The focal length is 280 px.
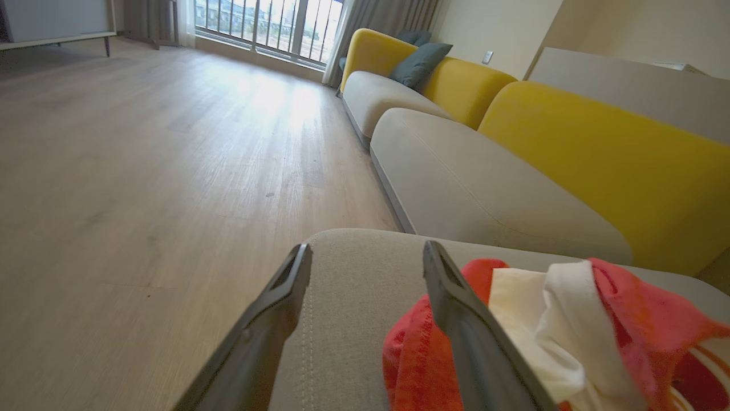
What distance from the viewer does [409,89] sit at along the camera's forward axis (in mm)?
2050

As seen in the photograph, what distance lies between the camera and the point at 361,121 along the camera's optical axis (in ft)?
5.75

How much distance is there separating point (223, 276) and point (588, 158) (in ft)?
4.04

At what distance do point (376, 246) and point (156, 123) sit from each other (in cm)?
143.4

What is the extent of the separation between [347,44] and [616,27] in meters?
2.49

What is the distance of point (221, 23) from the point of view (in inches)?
120.70

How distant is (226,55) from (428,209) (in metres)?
3.29

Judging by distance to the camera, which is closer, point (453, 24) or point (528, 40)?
point (528, 40)

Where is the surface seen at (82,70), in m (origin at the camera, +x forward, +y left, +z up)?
(1.603, 1.682, 0.798)

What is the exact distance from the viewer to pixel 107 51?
193.1cm

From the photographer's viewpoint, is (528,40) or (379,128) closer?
(379,128)

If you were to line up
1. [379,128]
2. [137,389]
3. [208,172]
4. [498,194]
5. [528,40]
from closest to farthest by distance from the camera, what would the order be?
[137,389] → [498,194] → [208,172] → [379,128] → [528,40]

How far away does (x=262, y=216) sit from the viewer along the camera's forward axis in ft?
3.16

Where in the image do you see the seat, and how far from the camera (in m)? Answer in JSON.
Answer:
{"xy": [353, 320], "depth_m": 0.282}

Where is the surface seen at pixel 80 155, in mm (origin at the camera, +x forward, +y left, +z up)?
(954, 997, 171)

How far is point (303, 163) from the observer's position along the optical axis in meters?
1.38

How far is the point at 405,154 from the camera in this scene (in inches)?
43.75

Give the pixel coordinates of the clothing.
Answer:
(571, 331)

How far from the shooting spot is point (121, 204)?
818mm
